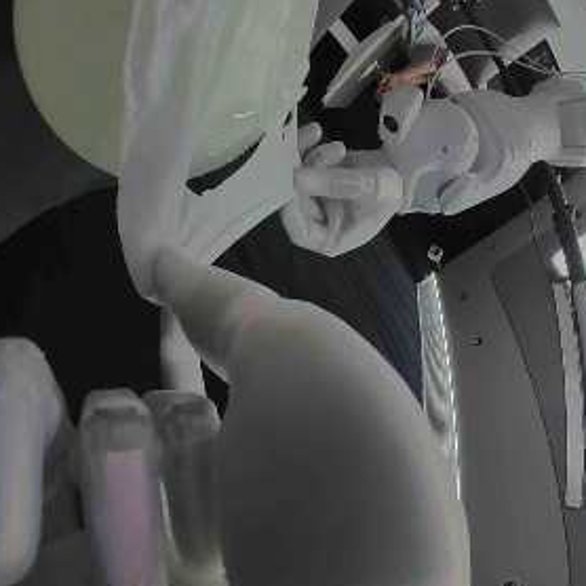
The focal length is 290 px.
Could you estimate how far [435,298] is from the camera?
2.57 meters

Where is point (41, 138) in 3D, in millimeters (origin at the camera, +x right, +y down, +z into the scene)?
(-215, -128, 180)

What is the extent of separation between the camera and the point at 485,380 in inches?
61.73

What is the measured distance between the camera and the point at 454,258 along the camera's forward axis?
2.71 m

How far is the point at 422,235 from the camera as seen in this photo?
2.77 meters

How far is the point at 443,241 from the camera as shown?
8.872 ft

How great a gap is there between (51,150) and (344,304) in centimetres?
131.4

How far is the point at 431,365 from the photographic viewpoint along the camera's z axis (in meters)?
2.06

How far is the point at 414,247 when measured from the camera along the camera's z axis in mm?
2848

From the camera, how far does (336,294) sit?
1.39 meters

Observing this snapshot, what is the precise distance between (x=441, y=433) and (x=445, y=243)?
65.96 inches

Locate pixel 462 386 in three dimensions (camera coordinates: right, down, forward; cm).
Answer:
(114.4, 43.7, 169.3)

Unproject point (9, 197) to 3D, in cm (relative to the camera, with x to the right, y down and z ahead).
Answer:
(-25.9, -9.2, 17.9)

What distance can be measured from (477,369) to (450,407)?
27.6 centimetres

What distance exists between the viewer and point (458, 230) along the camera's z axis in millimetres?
2599
